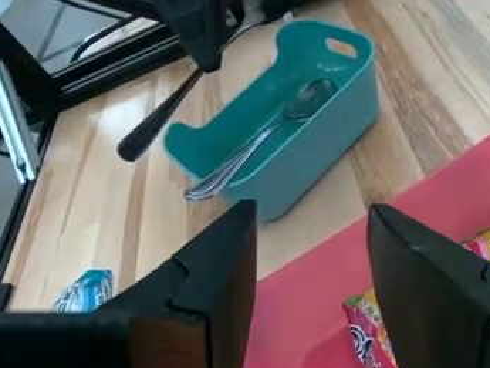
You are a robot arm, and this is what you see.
The thin metal spoon @ 209,189 sits 27.7 cm from the camera.
The lateral offset of the thin metal spoon @ 209,189 from the gripper fingertips is 4.8 cm to the left.
